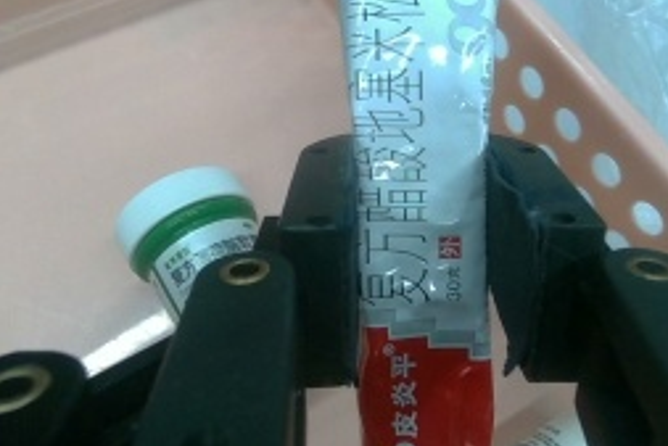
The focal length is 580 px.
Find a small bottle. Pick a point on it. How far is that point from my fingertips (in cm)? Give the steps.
Where the fingertips would meet: at (413, 197), depth ≈ 10.8 cm
Small bottle: at (188, 217), depth ≈ 15.8 cm
Forward = object depth - fingertip depth = 15.8 - 10.8 = 5.0 cm
Right of the fingertips ≈ -6.0 cm
Down from the fingertips ≈ 0.3 cm
Straight-line distance = √(forward² + right² + down²) = √(5.0² + (-6.0)² + 0.3²) = 7.8 cm
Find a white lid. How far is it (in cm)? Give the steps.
Pixel: (199, 183)
Edges: (117, 233), (229, 174)
Apparent span = √((229 - 117)² + (233 - 174)²) = 127 px
Actual span ≈ 3.5 cm
Distance = focal length · actual span / apparent span = 580 · 3.5 / 127 = 16.0 cm
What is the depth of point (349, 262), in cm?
8.2
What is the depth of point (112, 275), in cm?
18.9
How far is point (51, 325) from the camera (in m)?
0.18
